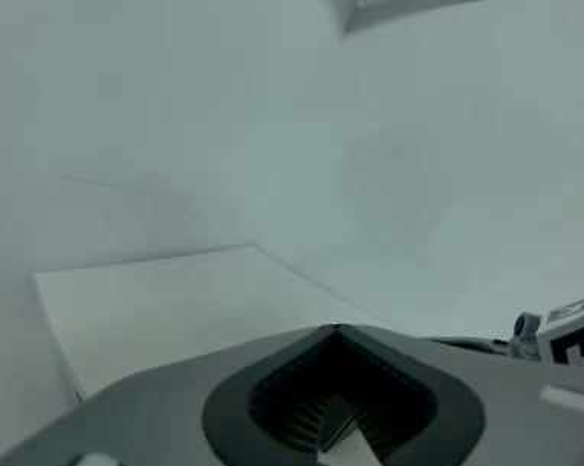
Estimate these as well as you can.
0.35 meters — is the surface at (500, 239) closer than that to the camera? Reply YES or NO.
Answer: NO
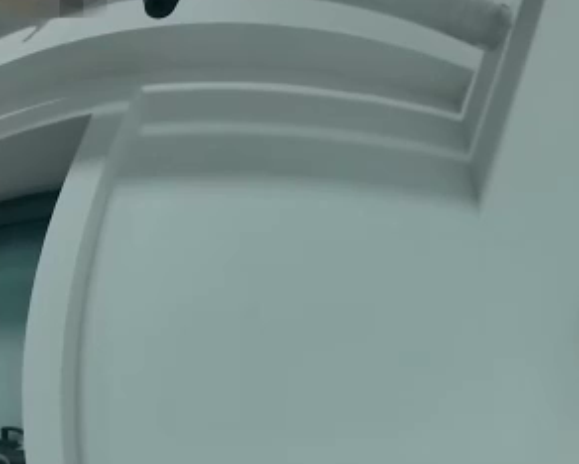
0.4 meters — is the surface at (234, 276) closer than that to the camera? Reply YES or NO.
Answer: NO
